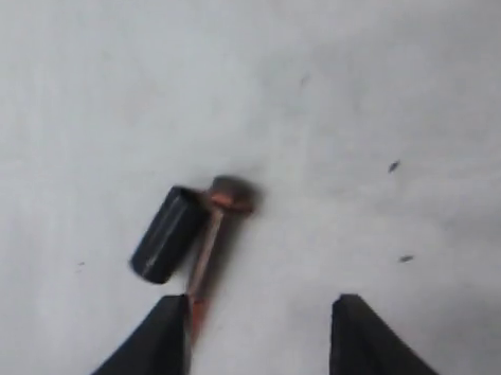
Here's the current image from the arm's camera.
grip width for the sleeve: 1.8 cm.
the sleeve distance to camera: 19.8 cm.
the white cloth depth: 17.5 cm.
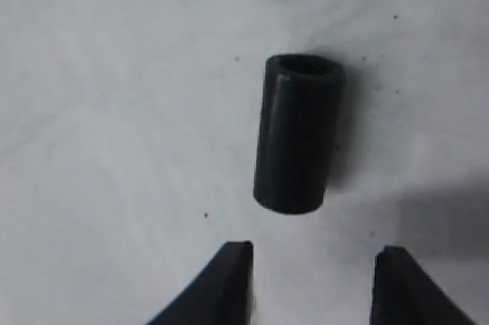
grip width for the short black cylindrical sleeve: 1.8 cm.
the short black cylindrical sleeve distance to camera: 12.2 cm.
